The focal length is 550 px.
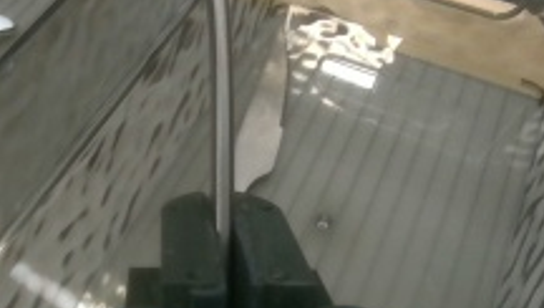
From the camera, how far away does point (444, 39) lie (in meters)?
0.31

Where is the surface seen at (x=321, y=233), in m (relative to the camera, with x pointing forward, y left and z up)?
(0.246, -0.021, -0.035)

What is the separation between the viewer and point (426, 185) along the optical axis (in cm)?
26.9

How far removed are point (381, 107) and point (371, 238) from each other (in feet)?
0.25

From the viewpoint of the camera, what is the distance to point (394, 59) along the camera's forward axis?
315mm

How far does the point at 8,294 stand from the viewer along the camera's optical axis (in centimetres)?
15.0

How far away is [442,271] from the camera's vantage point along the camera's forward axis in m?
0.24

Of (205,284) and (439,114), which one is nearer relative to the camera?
(205,284)

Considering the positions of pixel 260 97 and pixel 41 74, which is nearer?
pixel 41 74

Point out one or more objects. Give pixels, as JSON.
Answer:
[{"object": "thin metal utensil", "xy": [217, 61]}]

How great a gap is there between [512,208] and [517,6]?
95 mm

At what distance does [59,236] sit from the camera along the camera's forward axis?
0.17 meters

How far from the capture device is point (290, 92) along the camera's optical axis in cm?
29.3

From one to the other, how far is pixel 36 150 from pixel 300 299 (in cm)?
18.6

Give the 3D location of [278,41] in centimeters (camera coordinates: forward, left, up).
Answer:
(31.2, -0.2, 6.1)

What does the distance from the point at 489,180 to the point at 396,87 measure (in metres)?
0.07

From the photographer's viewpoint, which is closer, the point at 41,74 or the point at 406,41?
the point at 41,74

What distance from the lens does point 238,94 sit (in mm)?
285
